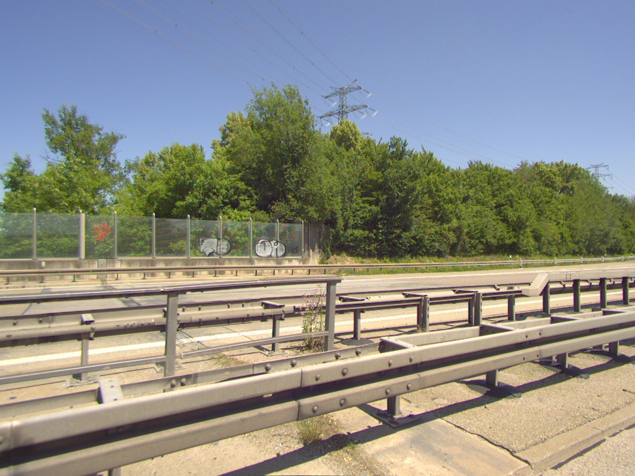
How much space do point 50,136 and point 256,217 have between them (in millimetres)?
23534

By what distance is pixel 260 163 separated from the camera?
29826 mm

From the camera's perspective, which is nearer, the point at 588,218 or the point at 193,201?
the point at 193,201

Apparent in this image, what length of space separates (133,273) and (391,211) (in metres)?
23.4

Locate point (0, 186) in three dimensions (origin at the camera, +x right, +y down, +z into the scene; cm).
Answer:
(-2132, -336, 2566)

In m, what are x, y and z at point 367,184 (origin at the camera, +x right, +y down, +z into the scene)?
(4.61, -4.78, 36.47)

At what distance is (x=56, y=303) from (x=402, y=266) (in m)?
25.3

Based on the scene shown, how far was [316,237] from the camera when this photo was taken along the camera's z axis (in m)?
32.8

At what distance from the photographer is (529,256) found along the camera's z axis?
180 ft

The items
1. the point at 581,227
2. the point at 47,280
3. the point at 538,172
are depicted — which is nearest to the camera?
the point at 47,280

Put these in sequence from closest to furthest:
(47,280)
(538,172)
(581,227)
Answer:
(47,280) < (581,227) < (538,172)

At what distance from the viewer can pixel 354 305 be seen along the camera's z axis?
5.57m

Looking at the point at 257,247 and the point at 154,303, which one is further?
the point at 257,247

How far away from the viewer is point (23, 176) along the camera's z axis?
21.9 meters

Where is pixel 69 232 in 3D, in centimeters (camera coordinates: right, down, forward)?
(-1296, -27, 2004)

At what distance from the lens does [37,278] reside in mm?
19097

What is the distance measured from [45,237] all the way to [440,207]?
34156 mm

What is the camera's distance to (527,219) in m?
51.8

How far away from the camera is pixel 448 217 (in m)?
42.5

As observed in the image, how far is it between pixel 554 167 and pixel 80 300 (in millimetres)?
90451

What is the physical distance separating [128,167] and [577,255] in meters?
63.9

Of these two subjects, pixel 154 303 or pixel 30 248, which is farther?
pixel 30 248

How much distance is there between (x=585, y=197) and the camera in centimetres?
7397
